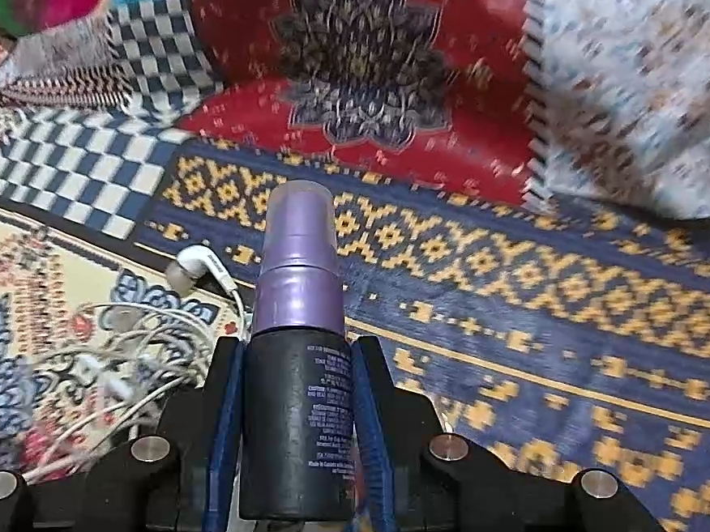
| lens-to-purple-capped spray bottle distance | 10.1 cm |
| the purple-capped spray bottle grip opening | 2.3 cm |
